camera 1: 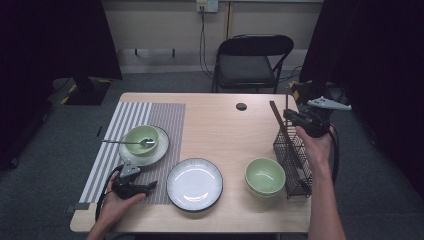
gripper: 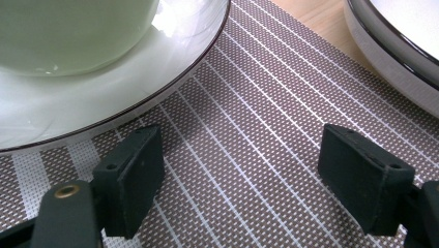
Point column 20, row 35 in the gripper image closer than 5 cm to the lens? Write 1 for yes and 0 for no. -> 0
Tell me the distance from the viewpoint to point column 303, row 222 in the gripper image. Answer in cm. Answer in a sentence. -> I'd estimate 9.3 cm.
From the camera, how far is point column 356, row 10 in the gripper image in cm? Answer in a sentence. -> I'd estimate 11.2 cm.
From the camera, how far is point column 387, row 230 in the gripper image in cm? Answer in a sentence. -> It's 6.6 cm away.
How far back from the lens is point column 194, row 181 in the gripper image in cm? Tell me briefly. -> About 10.2 cm.
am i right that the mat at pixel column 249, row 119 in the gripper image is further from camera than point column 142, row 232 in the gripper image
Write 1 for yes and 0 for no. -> 1
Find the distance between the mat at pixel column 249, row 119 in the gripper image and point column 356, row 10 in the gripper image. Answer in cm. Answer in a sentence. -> My estimate is 7.6 cm.
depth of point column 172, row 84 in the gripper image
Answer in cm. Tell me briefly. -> 9.2 cm or so.
